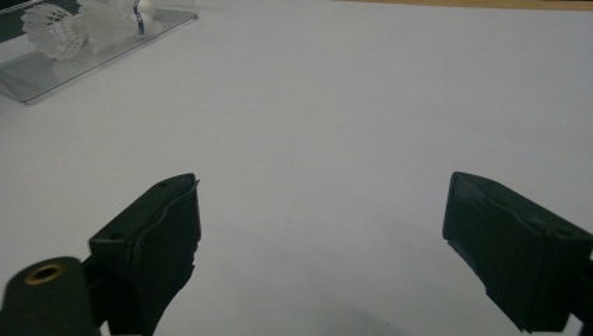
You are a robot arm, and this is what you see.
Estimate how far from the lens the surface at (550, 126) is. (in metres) 0.193 metres
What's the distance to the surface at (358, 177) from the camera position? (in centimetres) 18.1 centimetres
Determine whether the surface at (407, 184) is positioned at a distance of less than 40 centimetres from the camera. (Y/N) Y
